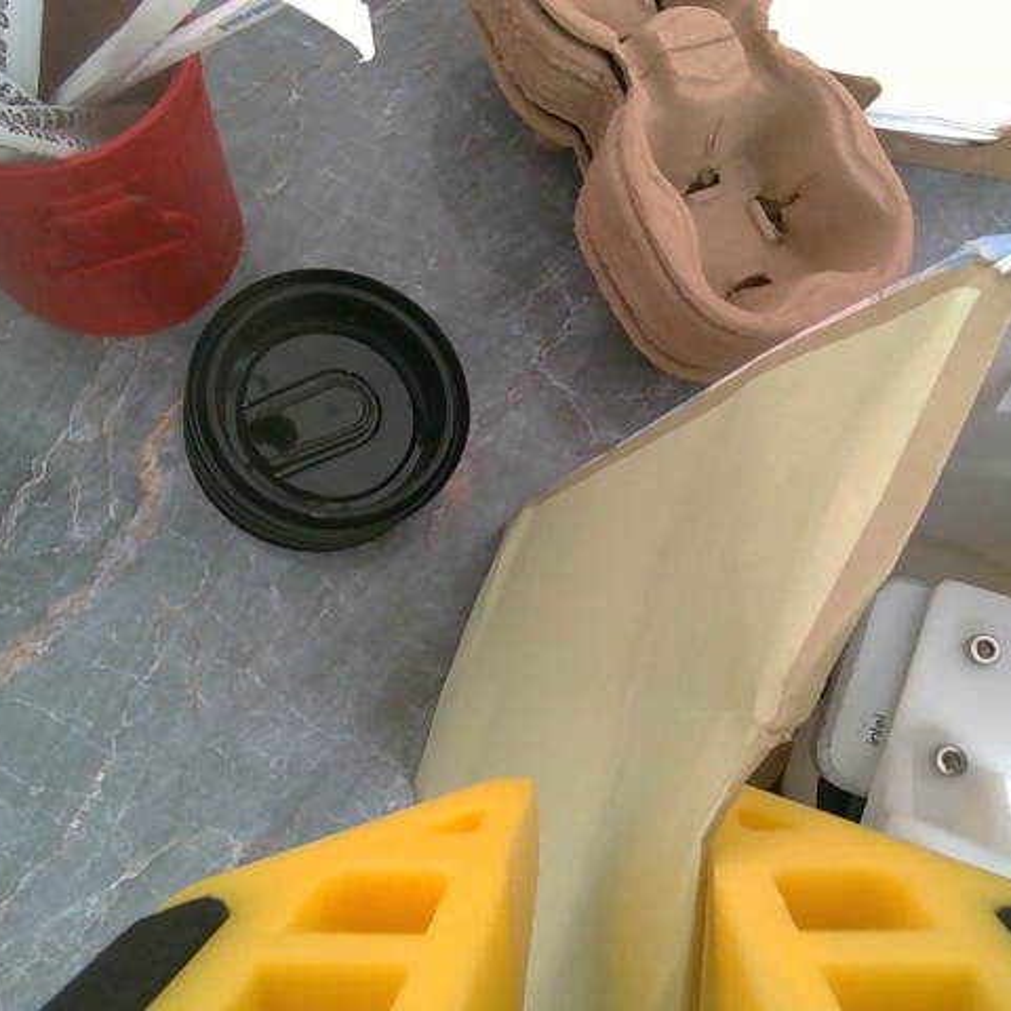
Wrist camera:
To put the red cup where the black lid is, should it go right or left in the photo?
right

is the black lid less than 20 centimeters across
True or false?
true

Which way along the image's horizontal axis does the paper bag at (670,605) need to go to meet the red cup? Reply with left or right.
left

